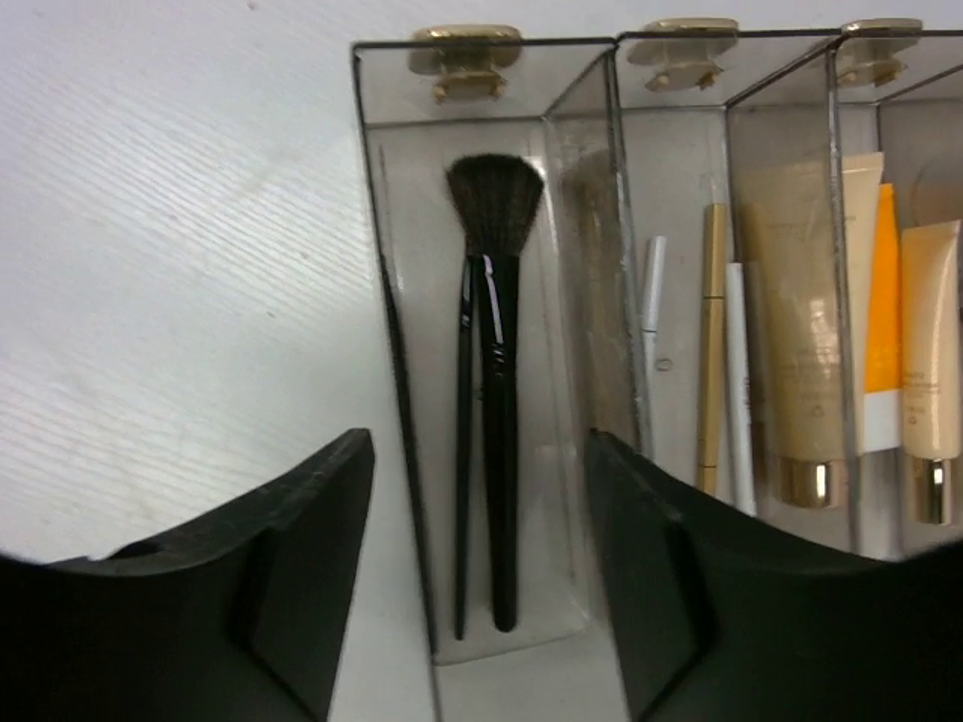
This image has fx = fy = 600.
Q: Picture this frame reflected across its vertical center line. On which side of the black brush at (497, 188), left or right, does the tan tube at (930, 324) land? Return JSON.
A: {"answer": "left"}
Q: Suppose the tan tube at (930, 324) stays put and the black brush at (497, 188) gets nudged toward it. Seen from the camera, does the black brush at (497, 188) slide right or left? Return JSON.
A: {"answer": "right"}
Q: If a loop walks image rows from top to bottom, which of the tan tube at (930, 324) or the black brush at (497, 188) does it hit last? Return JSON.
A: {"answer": "the tan tube"}
